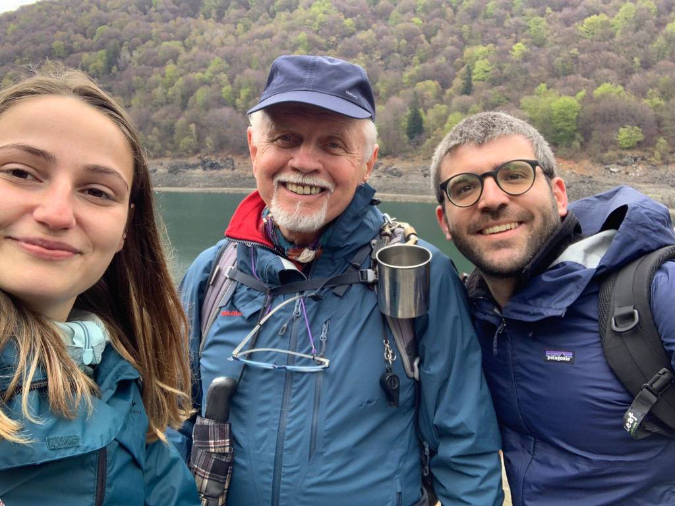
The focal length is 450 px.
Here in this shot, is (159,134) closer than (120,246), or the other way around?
(120,246)

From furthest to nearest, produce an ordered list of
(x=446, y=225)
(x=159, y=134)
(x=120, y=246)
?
(x=159, y=134) → (x=446, y=225) → (x=120, y=246)

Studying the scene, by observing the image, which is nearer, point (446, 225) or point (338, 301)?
point (338, 301)

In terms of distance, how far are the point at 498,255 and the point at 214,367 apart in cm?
122

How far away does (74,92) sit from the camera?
1.15 m

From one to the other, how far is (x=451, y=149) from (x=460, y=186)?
188 millimetres

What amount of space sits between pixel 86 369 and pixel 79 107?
0.67 m

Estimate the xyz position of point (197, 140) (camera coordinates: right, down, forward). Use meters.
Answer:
(-21.79, -17.48, 70.44)

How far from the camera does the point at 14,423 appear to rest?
93cm

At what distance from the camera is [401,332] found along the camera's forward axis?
1688mm

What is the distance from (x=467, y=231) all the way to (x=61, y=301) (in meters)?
1.50

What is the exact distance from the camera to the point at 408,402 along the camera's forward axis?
5.52ft

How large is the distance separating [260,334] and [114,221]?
74 cm

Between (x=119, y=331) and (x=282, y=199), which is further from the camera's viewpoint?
(x=282, y=199)

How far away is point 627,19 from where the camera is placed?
72562 mm

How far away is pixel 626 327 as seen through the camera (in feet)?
4.90

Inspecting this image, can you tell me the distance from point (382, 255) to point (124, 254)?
91cm

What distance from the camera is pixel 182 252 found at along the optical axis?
23422 millimetres

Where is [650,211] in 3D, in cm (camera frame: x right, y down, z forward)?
(111, -15, 161)

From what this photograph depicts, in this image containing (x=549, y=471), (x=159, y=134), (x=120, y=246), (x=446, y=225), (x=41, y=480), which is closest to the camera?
(x=41, y=480)

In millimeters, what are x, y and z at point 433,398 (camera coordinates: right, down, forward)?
(349, 529, 1647)

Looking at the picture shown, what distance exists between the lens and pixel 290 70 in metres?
1.81

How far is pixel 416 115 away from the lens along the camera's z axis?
64.1m
